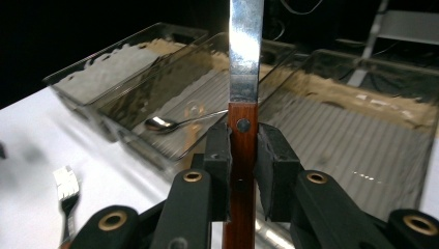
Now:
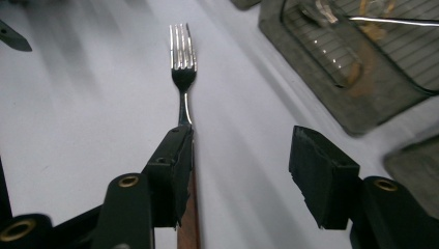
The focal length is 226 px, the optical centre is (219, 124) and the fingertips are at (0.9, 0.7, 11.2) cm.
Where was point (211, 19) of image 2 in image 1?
[91, 155]
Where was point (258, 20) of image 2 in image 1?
[124, 145]
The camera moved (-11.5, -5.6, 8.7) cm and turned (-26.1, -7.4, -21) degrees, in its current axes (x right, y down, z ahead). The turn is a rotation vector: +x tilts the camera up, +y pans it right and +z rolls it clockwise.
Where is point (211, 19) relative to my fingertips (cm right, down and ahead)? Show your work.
Match in image 1: (91, 155)
Lens distortion: small
Corrected for the turn = (91, 155) rotated by (26.1, 7.4, 21) degrees = (134, 8)
Disparity in x = 134 - 211 = -77 px
Pixels from centre = 134 - 219 = -85 px
Depth = (focal length * move right - pixels from centre * move ahead) / disparity = (226 * (-11.5) - (-85) * 8.7) / (-77) = (-2599 - (-739.5)) / (-77) = -1859.5 / (-77) = 24.1 cm
Right of the camera = (x - centre x) * depth / focal length = (211 - 219) * 24.1 / 226 = -0.9 cm
Down from the camera = (y - centre y) * depth / focal length = (19 - 124) * 24.1 / 226 = -11.2 cm
Offset = (right, down, depth) - fingertips = (-0.9, -11.2, 24.1) - (0.9, 0.7, 11.2) = (-1.8, -11.9, 12.9) cm
Between the fingers? no
